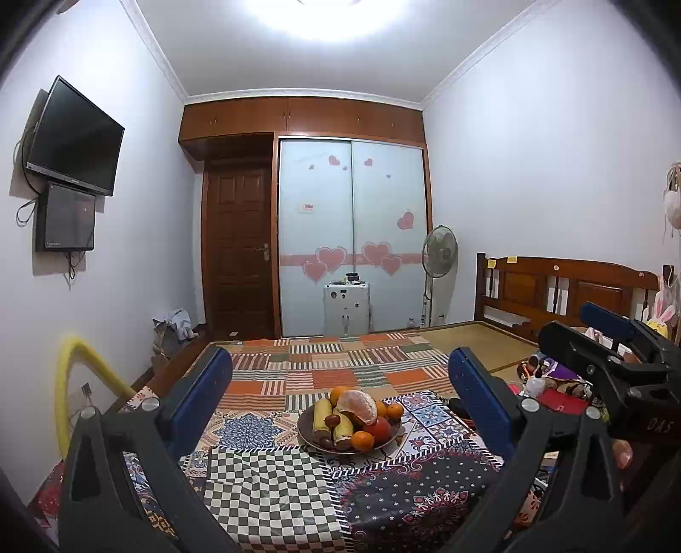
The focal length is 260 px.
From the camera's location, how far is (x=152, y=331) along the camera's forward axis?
162.1 cm

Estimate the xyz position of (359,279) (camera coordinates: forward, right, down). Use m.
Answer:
(2.210, 0.147, 0.040)

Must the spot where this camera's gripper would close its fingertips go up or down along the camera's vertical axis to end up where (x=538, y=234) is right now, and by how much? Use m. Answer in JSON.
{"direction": "up", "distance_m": 0.274}

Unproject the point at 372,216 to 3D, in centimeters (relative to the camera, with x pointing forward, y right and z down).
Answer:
(243.1, 29.4, -55.2)

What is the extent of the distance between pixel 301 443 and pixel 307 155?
2387mm

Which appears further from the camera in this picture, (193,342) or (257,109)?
(257,109)

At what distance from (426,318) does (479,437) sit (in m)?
2.051

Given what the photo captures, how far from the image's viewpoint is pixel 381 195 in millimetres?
2432

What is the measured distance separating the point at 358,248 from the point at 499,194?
134.2 centimetres

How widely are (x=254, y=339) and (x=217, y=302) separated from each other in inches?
24.98

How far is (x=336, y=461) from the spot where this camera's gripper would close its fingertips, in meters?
0.354

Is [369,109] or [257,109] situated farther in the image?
[369,109]

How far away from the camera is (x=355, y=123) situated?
7.575 ft

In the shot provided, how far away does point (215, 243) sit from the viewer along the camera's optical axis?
9.052 ft

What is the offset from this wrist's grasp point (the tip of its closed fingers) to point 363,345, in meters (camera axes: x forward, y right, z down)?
(1.319, 0.126, 0.370)

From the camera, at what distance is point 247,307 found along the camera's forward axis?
9.417 feet

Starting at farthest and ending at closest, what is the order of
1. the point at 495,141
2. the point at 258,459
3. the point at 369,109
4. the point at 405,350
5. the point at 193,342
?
the point at 369,109 > the point at 495,141 > the point at 405,350 > the point at 193,342 > the point at 258,459

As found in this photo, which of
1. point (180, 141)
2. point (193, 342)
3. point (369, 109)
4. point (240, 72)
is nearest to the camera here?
point (193, 342)

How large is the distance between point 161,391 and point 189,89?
262.5 cm

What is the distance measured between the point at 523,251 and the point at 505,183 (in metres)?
0.489

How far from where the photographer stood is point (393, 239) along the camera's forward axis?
2.478 meters

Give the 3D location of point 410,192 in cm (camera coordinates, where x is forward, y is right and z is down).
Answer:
(247.8, 69.3, -82.9)

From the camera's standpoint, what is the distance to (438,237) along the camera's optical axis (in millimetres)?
2001

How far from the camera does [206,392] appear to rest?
0.273ft

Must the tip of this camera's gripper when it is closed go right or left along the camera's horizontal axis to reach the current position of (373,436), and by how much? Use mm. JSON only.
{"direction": "right", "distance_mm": 51}

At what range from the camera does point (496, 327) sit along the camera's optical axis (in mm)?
1564

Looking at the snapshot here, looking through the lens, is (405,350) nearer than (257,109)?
Yes
